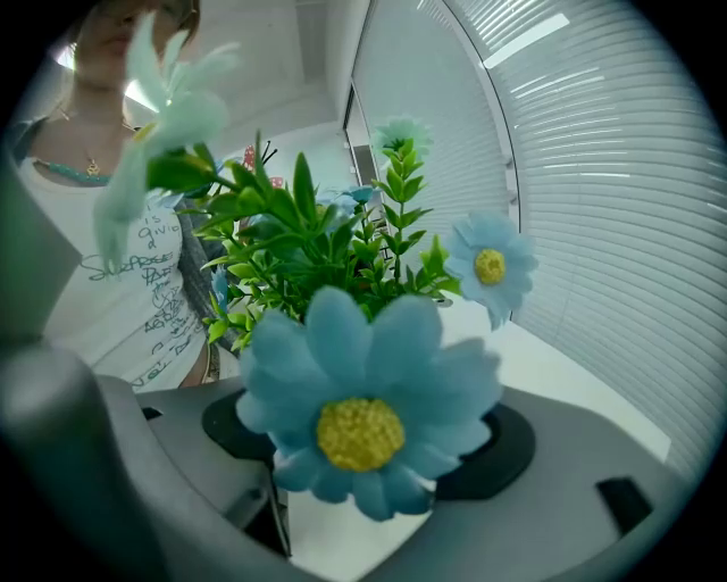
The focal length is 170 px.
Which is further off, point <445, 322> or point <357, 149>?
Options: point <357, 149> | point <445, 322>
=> point <357, 149>
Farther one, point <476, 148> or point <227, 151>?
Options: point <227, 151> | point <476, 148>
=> point <227, 151>
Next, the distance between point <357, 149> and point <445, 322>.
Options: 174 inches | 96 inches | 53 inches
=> 96 inches
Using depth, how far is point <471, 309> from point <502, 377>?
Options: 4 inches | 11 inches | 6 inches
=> 11 inches
